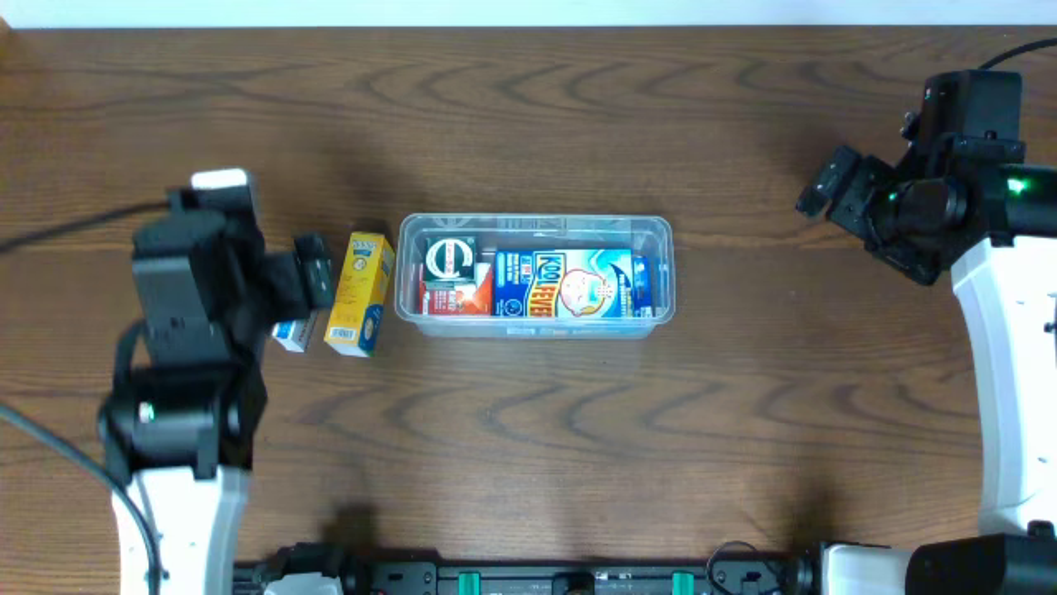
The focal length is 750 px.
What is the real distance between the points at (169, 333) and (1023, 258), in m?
0.53
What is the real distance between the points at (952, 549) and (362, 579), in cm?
52.6
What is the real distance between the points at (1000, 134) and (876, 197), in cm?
12.4
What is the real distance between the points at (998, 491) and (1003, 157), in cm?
23.7
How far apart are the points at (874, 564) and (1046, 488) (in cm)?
21.9
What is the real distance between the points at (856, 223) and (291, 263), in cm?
47.5
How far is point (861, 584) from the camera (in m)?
0.61
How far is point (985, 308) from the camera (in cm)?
46.6
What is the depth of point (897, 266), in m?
0.67
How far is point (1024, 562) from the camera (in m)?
0.39
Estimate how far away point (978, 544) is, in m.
0.41
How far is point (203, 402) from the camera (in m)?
0.45
